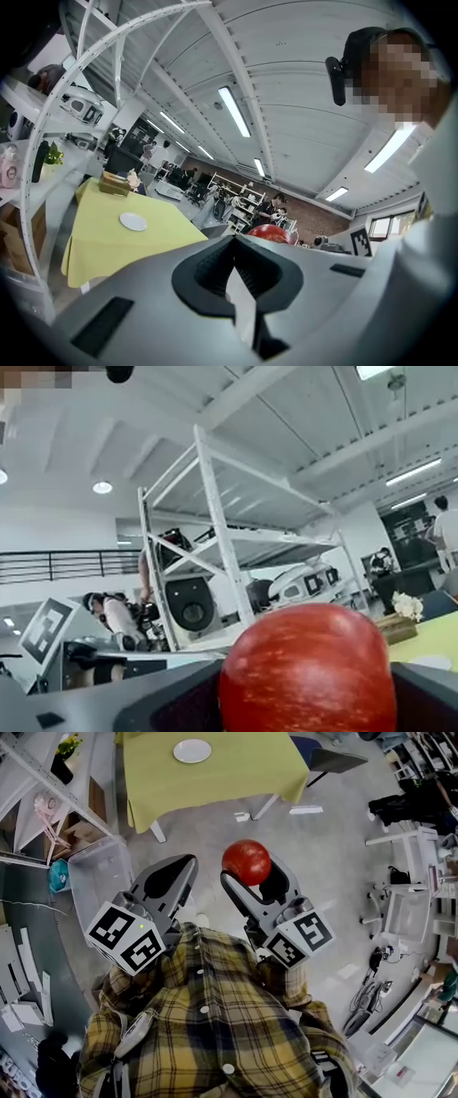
**Question:** Looking at this photo, would you say the spot at (317, 396) is nearer to the camera than the apple at (307, 691)?
**Answer:** No.

**Question:** Measured from the camera, is the spot at (259, 669) farther than the spot at (251, 389)?
**Answer:** No.

**Question:** is the spot at (454, 472) nearer to camera compared to the spot at (245, 697)
**Answer:** No.

**Question:** At what distance from the camera does the spot at (310, 660) appear (centimeters)?
**Answer:** About 5.7 cm.

**Question:** Range to the spot at (255, 653) (centimeters)?
**Answer:** About 6.9 cm.

**Question:** What is the distance between the spot at (310, 660) and the apple at (307, 691), measured point to point (centimeters)?
**Answer:** About 1.0 cm.

**Question:** Measure the spot at (317, 396) to the spot at (251, 389), straight line. I need it in centimeters.
**Answer:** About 86.3 cm.

